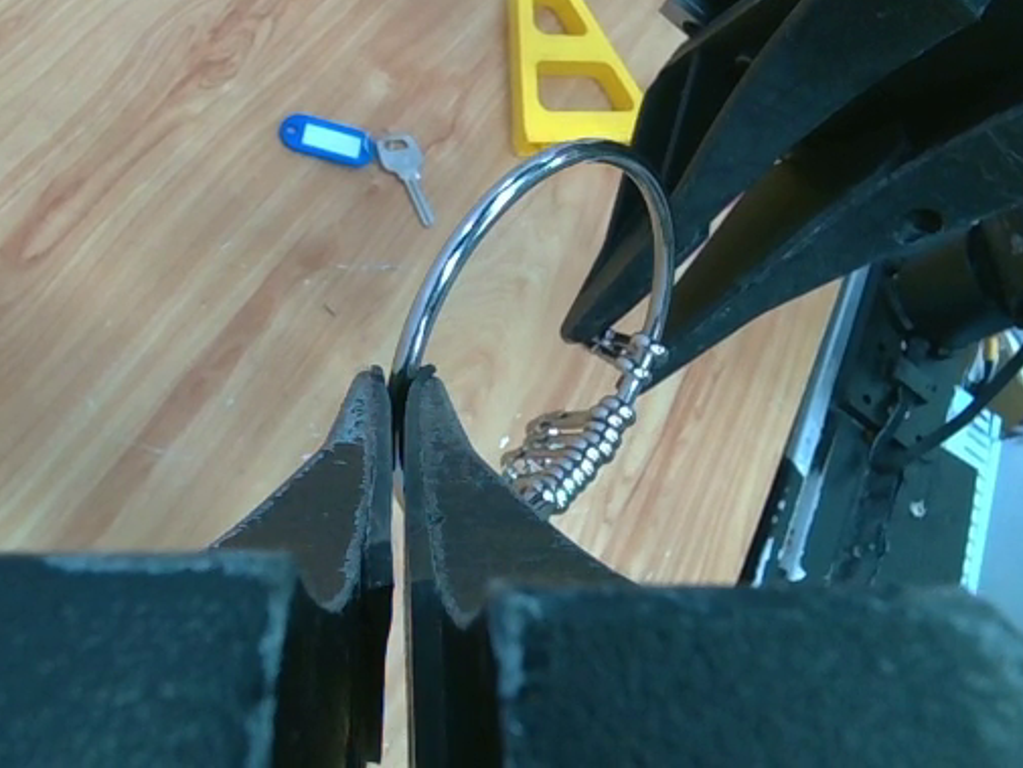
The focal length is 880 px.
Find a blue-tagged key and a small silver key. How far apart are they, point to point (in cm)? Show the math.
Blue-tagged key: pixel (319, 138), depth ≈ 43.8 cm
Small silver key: pixel (396, 148), depth ≈ 45.8 cm
Difference across the image ≈ 3.8 cm
Depth difference = 45.8 - 43.8 = 2.0 cm
Straight-line distance = √(difference across the image² + depth difference²) = √(3.8² + 2.0²) = 4.3 cm
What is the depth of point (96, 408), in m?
0.356
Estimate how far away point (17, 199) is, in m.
0.378
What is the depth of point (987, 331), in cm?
50.5
